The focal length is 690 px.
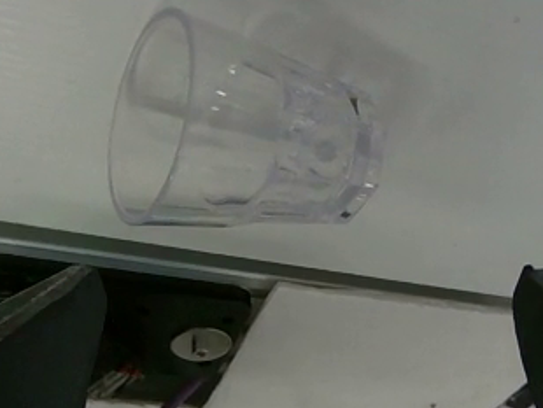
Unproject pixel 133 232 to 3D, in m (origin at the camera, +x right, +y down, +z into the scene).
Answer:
(-0.055, 0.011, 0.282)

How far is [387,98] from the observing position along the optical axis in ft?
0.80

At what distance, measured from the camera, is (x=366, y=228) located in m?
0.29

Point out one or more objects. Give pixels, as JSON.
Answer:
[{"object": "clear glass", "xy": [244, 147]}]

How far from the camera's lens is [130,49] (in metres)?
0.22

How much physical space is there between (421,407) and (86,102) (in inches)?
11.36

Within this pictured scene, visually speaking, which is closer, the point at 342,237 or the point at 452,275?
the point at 342,237

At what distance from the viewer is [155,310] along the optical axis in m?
0.31

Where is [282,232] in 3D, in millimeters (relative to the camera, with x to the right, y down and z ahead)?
(5, 12, 291)

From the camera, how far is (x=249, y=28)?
217 millimetres

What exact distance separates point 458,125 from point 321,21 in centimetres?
7.2

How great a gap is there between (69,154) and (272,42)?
0.09 metres

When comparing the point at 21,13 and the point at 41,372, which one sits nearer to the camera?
the point at 41,372

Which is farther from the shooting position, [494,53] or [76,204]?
[76,204]

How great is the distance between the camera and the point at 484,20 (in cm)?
22.2

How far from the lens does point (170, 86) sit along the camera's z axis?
23.0 centimetres

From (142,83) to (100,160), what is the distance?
39 mm

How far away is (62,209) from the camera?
0.27 meters
